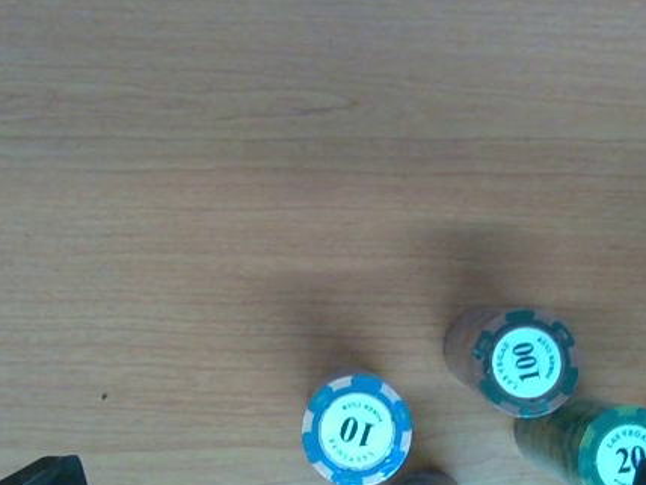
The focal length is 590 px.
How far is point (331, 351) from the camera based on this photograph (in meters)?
0.278

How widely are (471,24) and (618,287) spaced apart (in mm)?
150

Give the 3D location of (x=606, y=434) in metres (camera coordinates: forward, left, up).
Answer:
(0.204, -0.103, -0.069)

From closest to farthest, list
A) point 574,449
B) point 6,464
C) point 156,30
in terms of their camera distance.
point 574,449 → point 6,464 → point 156,30

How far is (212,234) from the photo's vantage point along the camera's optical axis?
0.288 meters

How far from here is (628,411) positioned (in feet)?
0.675

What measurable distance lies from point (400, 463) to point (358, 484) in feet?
0.055

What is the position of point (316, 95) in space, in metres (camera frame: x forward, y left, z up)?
(0.297, 0.003, 0.072)

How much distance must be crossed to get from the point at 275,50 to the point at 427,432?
0.658 feet

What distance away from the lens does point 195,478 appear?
0.271 meters

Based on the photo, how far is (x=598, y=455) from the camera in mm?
203

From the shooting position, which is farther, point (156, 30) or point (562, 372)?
point (156, 30)

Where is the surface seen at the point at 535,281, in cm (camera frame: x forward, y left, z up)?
(28.0, -10.3, -1.9)

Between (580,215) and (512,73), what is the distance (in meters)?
0.079

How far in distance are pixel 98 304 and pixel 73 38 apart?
0.133 meters

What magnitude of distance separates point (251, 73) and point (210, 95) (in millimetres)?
23

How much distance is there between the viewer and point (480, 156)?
0.951ft

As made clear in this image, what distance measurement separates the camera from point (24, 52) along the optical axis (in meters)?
0.303

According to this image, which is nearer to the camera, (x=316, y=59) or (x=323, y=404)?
(x=323, y=404)

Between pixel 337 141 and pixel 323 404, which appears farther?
pixel 337 141

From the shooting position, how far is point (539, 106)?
29.3cm

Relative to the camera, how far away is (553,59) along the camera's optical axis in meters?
0.296

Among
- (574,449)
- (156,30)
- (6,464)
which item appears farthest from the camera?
(156,30)
